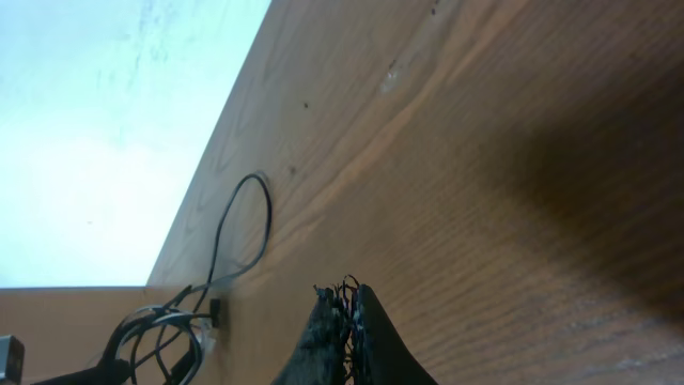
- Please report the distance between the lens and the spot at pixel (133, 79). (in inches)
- Approximately 20.6in.
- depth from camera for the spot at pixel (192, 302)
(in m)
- Looks like 0.576m.
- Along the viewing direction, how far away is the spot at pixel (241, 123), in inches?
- It's 19.7in away.
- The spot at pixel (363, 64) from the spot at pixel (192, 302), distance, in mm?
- Just about 494mm.
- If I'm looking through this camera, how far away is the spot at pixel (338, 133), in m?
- About 0.283m.
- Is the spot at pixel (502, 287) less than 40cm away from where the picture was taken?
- yes
